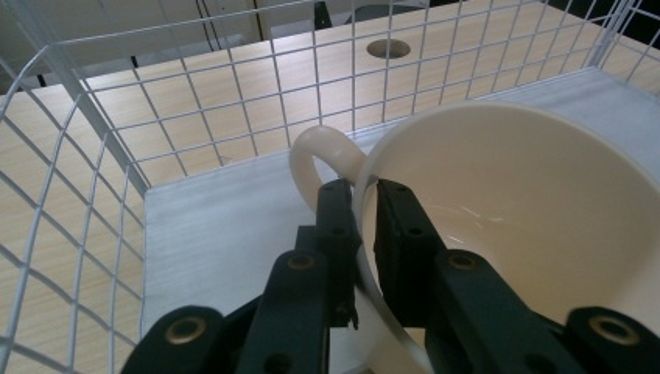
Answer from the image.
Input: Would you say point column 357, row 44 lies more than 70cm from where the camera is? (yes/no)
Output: no
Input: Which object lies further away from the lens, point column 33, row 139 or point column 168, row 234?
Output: point column 33, row 139
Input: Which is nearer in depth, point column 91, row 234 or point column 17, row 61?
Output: point column 91, row 234
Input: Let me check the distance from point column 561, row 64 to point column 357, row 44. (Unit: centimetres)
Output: approximately 21.3cm
